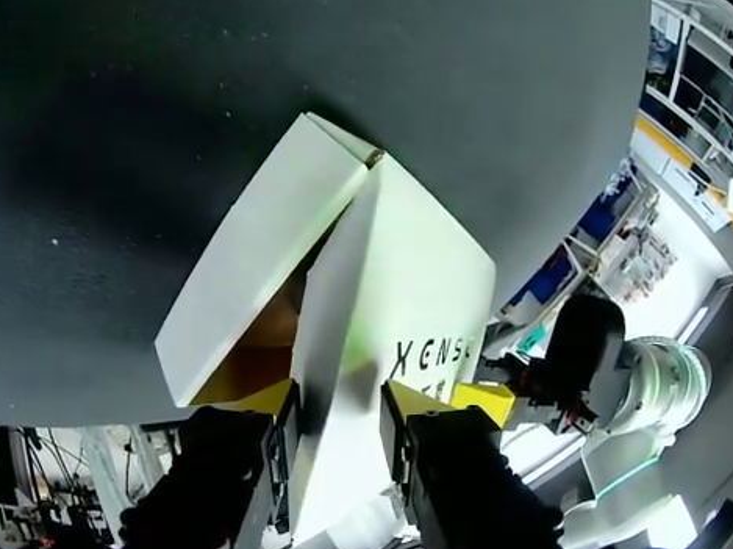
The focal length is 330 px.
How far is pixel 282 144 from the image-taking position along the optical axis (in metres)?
0.10

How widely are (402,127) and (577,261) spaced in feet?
14.54

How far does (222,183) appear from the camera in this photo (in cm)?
11.4

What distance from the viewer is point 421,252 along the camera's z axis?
12.3cm

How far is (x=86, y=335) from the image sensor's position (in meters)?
0.12

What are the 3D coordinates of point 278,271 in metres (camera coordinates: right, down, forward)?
(-0.026, -0.001, 0.097)

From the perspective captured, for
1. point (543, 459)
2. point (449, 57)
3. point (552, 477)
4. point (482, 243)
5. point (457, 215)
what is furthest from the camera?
point (543, 459)

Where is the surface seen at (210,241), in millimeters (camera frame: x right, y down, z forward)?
(-66, -14, 129)

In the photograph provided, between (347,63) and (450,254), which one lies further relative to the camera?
(450,254)

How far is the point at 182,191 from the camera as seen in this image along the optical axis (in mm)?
105

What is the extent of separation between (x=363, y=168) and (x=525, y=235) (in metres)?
0.38

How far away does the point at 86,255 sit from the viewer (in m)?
0.09

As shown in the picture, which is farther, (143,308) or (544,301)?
(544,301)

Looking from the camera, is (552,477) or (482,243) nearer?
(482,243)

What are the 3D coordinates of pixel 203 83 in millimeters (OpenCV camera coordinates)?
(-50, -60, 82)

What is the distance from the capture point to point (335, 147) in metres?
0.09

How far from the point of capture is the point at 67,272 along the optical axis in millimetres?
91

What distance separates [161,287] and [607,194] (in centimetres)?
479.4

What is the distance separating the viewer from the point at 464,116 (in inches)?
6.51

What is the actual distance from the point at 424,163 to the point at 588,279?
441.8 cm

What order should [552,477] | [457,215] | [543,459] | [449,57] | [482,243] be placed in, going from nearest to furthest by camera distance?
[449,57] < [457,215] < [482,243] < [552,477] < [543,459]

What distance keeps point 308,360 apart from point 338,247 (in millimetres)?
36

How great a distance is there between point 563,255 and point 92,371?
15.221 feet
